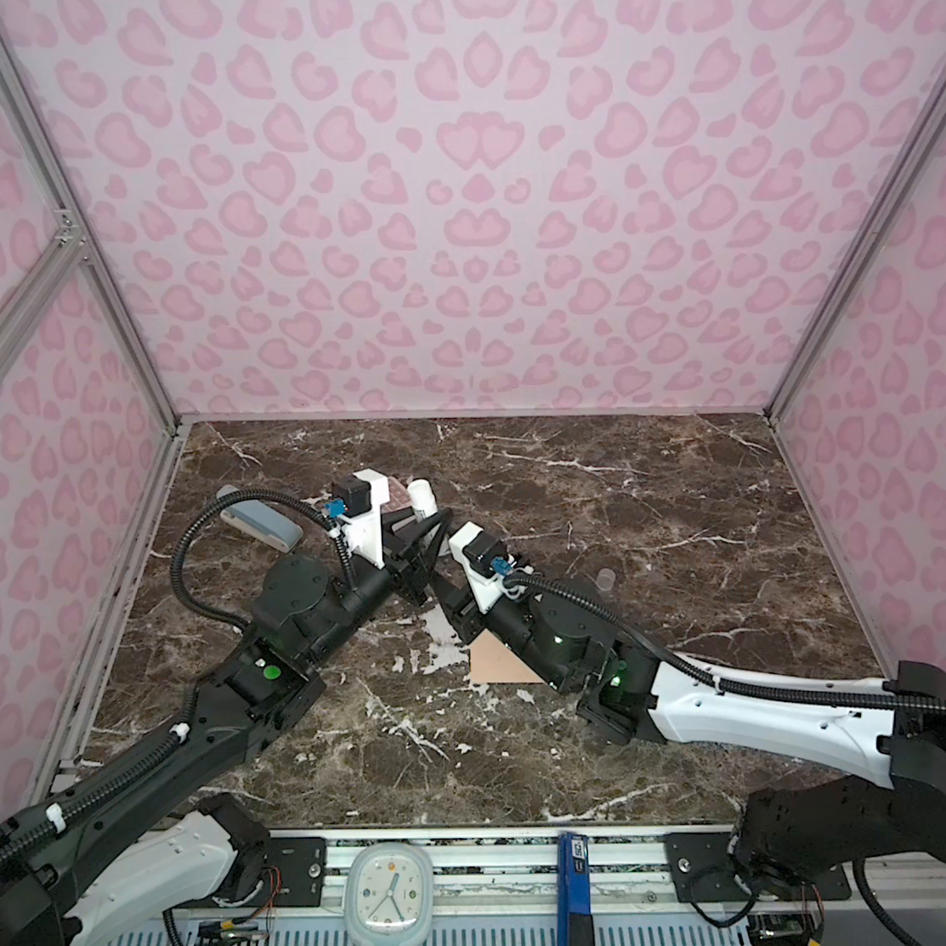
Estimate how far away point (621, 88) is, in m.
0.845
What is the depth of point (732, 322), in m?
1.124
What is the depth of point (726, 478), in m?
1.130
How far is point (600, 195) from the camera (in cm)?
94.7
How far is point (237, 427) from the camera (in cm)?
122.8
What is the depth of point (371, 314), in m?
1.100
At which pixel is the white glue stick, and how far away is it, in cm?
(423, 501), 66.4 cm
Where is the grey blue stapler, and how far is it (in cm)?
(262, 520), 102.7 cm
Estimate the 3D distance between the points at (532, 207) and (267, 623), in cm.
73.6
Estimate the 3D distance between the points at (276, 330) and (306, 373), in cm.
10.7
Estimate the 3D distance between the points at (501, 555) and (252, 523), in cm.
57.5
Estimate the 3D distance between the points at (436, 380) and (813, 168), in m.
0.673
